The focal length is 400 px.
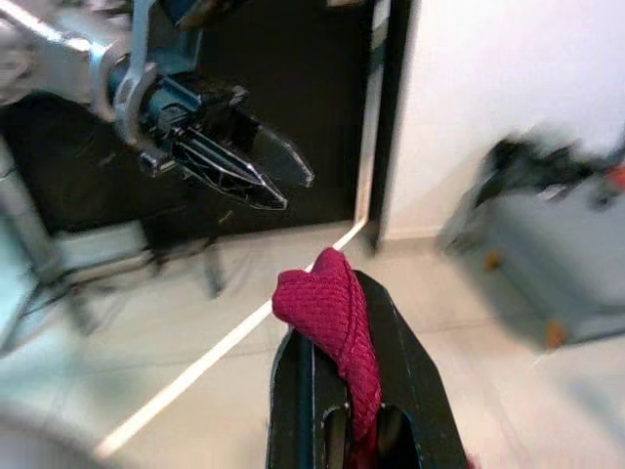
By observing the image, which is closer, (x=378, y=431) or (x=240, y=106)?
(x=378, y=431)

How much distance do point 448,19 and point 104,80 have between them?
0.985 m

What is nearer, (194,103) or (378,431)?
(378,431)

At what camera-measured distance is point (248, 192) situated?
227 mm

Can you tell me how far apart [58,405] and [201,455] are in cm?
40.6

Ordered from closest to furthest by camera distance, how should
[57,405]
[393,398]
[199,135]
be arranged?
[393,398] → [199,135] → [57,405]

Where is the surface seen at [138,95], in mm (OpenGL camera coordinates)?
(-104, 80, -236)

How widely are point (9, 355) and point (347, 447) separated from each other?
1.378 metres

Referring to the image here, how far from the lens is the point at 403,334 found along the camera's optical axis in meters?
0.072

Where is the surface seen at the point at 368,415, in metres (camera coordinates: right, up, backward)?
(0.009, -0.030, -0.064)

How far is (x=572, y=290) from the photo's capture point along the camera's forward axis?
3.038 feet

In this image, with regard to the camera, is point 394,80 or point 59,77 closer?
point 59,77

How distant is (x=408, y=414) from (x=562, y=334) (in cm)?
118.8

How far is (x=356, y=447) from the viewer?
0.066 meters

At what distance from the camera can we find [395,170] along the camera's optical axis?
1.208 metres

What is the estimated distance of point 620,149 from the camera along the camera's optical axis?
1.229 m

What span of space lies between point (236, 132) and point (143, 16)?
0.083 m

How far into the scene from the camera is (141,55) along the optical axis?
228mm

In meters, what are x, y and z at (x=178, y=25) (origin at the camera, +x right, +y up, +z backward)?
(-0.078, 0.117, -0.227)

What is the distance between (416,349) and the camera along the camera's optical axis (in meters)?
0.072

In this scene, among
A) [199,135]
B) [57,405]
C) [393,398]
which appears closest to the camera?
[393,398]

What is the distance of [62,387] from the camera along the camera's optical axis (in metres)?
1.033
